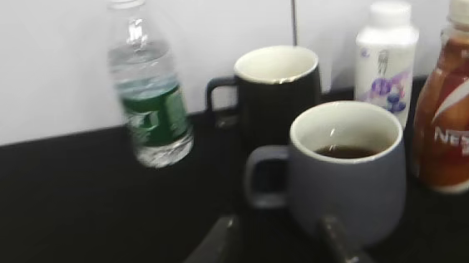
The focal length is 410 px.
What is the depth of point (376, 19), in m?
0.50
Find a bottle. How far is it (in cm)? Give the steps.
Location: (139, 56)
Edge pixels: (113, 79), (174, 64)
Span in pixels = √((174 − 113)² + (79 − 64)²) = 63 px
Actual span ≈ 7.6 cm
Depth = focal length × actual span ÷ span in pixels = 410 × 7.6 ÷ 63 = 49.5 cm
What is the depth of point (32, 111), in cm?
62.0
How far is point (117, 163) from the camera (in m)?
0.59
